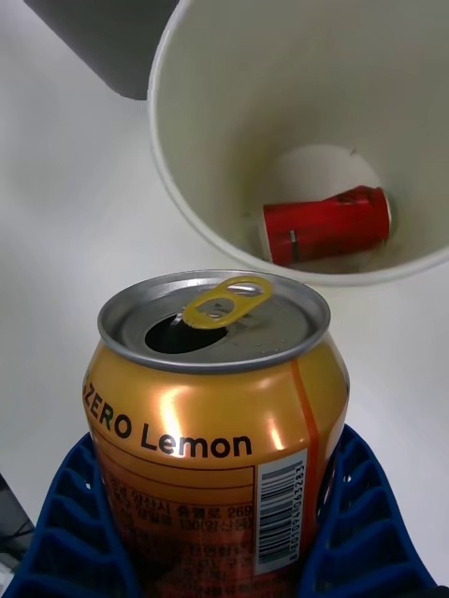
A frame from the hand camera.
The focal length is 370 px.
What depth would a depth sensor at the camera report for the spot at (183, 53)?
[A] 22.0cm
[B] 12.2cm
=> A
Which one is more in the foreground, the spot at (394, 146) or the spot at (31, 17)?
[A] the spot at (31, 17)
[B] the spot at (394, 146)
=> B
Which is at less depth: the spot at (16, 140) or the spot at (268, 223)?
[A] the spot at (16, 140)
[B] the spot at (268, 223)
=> B
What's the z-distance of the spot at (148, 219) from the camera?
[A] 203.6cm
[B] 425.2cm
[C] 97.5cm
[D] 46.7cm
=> D
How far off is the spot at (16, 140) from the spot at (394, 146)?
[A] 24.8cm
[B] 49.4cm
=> B
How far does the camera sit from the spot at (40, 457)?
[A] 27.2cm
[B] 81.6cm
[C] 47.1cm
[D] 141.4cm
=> C
